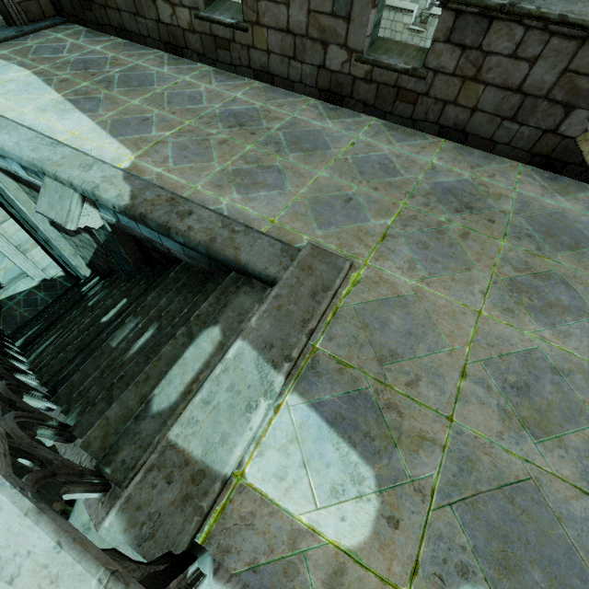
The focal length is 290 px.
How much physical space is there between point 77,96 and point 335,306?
5843 millimetres

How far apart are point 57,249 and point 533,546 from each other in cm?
1006

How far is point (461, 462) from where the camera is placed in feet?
7.50

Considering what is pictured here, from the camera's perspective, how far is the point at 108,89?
5.25m

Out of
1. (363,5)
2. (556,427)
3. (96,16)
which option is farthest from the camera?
(96,16)

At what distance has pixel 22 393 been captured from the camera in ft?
10.4

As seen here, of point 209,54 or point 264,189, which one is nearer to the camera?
point 264,189

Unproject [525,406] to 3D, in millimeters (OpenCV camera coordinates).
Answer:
(2002, 967, 2547)

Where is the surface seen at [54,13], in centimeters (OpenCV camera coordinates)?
(-563, -660, 691)

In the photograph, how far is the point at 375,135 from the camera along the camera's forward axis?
4.83m

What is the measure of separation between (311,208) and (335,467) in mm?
2887

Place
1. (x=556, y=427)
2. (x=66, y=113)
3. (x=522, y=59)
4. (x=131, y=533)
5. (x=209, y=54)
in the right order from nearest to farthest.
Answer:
(x=131, y=533), (x=556, y=427), (x=522, y=59), (x=66, y=113), (x=209, y=54)

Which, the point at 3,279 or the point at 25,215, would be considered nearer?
the point at 25,215

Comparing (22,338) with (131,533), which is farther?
(22,338)

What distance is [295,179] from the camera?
13.5ft

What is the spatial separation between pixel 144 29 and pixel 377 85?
512 centimetres

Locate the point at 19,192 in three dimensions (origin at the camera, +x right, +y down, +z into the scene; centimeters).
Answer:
(-579, -214, 620)

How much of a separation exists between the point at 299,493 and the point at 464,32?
18.4ft

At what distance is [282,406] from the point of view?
2.45 meters

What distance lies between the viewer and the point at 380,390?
2561mm

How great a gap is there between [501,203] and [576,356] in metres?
2.20

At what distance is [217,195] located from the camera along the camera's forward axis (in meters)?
3.85

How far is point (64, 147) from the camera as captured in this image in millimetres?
4117
